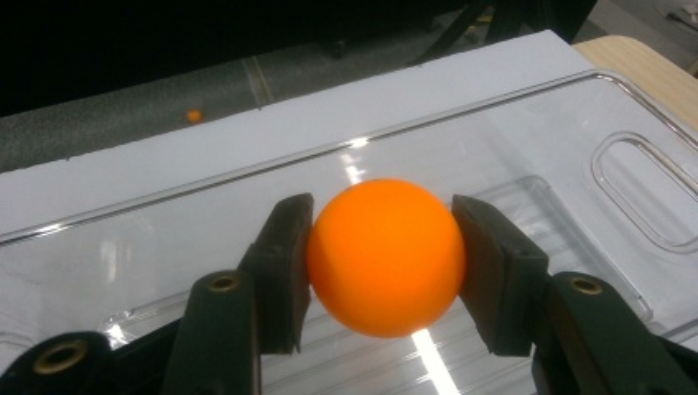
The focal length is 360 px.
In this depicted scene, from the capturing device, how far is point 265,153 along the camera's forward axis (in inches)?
9.02

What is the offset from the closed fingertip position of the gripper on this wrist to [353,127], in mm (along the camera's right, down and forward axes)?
(-6, -53, 129)

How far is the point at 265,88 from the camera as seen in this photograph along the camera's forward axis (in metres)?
1.233

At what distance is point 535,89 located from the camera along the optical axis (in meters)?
0.151

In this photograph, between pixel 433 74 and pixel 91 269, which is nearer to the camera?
pixel 91 269

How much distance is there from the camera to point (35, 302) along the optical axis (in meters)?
0.132

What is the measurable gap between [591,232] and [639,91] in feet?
0.254

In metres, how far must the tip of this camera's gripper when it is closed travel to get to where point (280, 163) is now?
0.043

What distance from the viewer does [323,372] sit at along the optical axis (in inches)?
6.17

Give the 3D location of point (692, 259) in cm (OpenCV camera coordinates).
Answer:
(17.9, 3.2, 18.6)

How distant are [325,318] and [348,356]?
0.020 metres

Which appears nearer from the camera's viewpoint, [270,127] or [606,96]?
[606,96]

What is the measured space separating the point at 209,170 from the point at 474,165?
163mm

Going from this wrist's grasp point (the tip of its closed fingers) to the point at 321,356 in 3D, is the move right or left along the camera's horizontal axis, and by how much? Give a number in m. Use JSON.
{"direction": "left", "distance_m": 0.021}

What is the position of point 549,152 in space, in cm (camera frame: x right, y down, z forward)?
(11.3, -2.5, 20.1)

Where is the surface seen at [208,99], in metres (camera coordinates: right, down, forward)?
(-0.472, -0.329, 1.202)

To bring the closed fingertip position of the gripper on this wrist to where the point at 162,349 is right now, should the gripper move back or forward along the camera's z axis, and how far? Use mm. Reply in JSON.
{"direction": "back", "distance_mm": 51}

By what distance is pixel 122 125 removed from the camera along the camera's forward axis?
1142 millimetres

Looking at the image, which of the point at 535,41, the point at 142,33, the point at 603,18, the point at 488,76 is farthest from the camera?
the point at 603,18

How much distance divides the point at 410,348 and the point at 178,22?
113.2 cm

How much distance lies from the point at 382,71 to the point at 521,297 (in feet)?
4.330

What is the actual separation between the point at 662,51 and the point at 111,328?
191.7 centimetres

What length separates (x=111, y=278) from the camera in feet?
0.584

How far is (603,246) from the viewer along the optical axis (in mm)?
188

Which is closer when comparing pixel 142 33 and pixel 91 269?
pixel 91 269

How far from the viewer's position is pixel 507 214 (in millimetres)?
199

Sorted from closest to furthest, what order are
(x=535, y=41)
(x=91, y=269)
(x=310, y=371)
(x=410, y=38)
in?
(x=310, y=371), (x=91, y=269), (x=535, y=41), (x=410, y=38)
